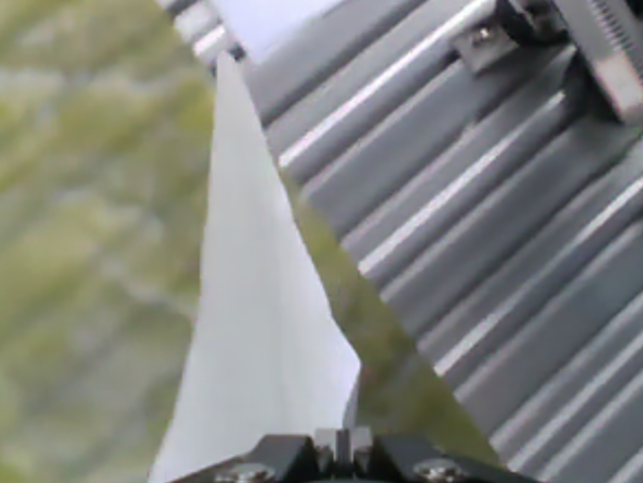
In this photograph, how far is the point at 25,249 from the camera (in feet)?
1.74

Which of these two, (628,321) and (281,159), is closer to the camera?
(281,159)

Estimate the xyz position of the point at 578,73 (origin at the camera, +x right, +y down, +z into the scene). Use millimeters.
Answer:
(160, -104, 606)

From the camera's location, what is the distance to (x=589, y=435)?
63.0 cm

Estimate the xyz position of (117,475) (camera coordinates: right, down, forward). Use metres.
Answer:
(-0.110, 0.125, 0.552)

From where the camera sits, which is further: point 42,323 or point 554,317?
point 554,317

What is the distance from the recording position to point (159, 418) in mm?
555

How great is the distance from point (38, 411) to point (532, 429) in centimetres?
29.2

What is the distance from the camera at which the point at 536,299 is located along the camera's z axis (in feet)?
2.01

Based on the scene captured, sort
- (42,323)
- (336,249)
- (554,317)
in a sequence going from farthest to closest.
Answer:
(554,317), (336,249), (42,323)

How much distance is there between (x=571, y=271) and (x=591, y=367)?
0.06 m

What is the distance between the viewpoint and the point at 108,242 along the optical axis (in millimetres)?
541

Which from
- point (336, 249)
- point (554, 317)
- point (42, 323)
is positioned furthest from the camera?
point (554, 317)

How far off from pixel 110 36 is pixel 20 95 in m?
0.06

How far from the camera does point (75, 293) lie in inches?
21.20

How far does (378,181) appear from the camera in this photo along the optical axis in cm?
58.1

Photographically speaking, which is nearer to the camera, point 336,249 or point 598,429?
point 336,249

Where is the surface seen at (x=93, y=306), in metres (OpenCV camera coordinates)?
(-0.122, 0.034, 0.541)

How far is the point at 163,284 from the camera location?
0.55m

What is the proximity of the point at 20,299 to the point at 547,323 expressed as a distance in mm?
311

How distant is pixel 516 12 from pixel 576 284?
7.01 inches

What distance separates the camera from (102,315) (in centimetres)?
54.3

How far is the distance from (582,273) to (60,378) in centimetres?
31.7
